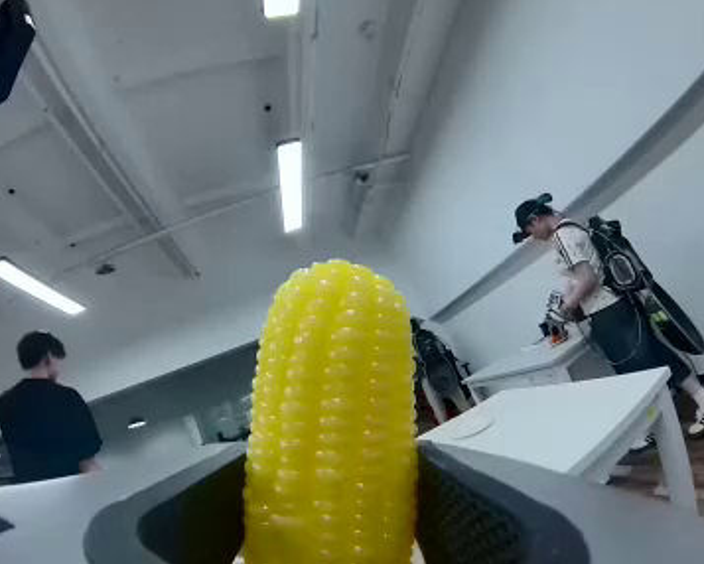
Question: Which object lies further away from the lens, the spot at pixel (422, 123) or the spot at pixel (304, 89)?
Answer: the spot at pixel (422, 123)

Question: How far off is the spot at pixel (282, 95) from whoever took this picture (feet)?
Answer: around 7.6 ft

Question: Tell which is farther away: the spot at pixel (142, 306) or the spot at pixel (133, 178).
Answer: the spot at pixel (142, 306)

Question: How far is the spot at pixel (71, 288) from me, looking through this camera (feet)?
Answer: around 10.1 ft

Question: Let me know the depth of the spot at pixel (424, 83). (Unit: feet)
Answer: around 8.0 ft

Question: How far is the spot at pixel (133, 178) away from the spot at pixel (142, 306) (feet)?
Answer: around 7.3 ft

